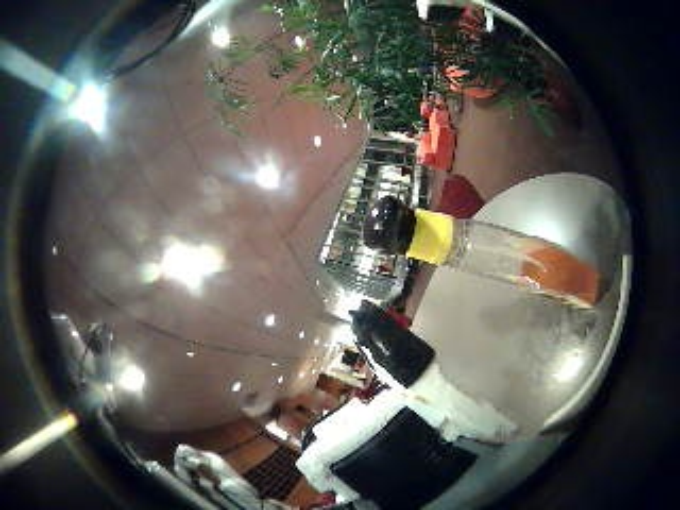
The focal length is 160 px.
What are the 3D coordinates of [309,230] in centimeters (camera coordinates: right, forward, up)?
(-71.1, 396.4, 50.6)

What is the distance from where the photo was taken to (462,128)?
2.08m

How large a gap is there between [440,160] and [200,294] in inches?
198.28

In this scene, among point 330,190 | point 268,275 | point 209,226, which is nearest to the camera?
point 209,226

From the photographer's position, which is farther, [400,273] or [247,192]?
[400,273]

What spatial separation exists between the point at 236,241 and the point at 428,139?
4.56 metres

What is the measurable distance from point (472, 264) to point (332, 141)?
482.4 centimetres

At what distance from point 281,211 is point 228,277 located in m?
1.52

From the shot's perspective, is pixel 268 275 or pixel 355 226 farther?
pixel 355 226

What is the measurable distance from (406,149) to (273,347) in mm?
7876

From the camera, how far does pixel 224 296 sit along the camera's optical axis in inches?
84.86

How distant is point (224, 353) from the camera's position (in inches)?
87.02

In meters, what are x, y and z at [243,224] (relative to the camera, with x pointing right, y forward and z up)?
(-1.448, 2.256, 0.411)

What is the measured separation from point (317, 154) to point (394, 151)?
3735mm

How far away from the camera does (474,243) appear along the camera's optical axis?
0.08m

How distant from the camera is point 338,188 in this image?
4.80 m

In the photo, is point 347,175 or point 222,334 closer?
point 222,334

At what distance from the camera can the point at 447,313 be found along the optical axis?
15.31 inches

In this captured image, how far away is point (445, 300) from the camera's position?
43.3 cm

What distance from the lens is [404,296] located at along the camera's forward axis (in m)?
4.69

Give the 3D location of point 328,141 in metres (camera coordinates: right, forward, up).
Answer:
(-0.250, 3.700, 2.837)

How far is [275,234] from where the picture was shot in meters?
2.95

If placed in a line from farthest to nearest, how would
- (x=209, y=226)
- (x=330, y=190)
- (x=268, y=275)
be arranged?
(x=330, y=190)
(x=268, y=275)
(x=209, y=226)
